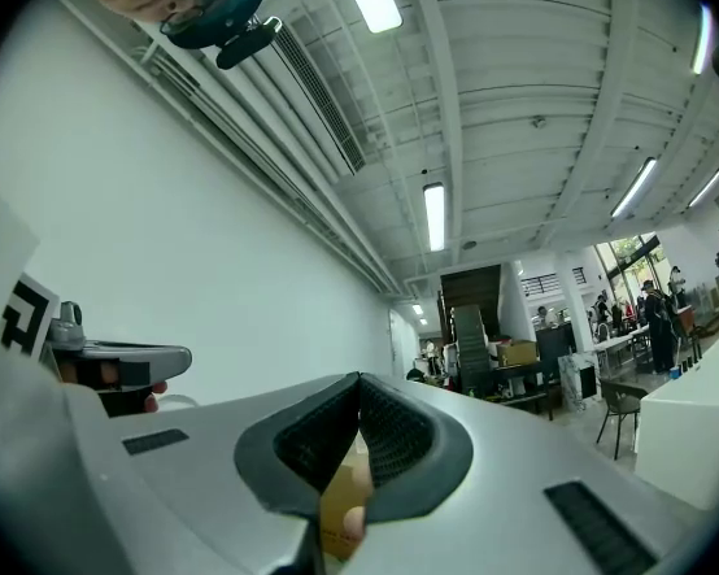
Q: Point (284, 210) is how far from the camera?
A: about 1.800m
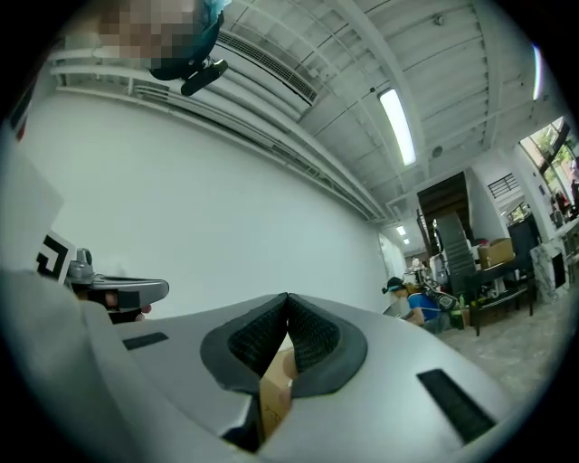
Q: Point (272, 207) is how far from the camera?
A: about 1.305m
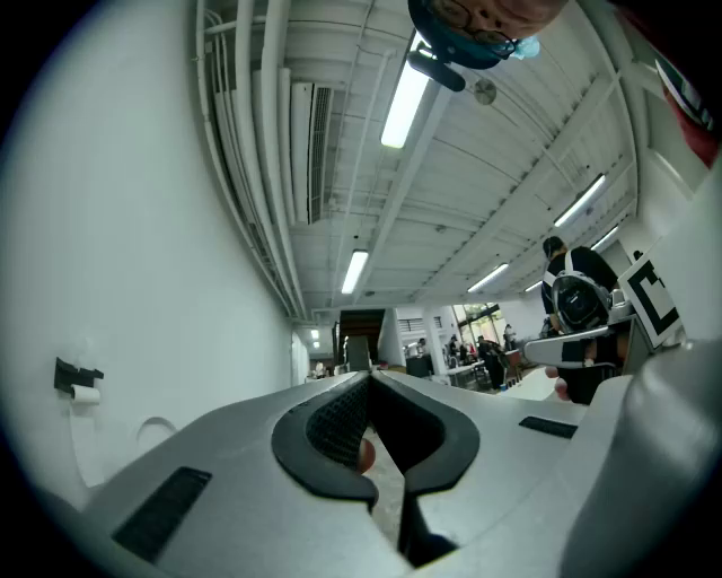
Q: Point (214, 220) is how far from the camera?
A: about 1.075m
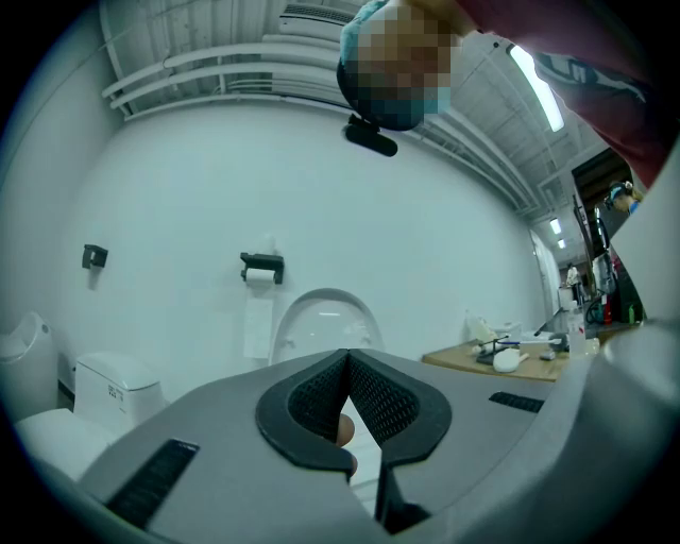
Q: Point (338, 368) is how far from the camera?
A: about 0.090m
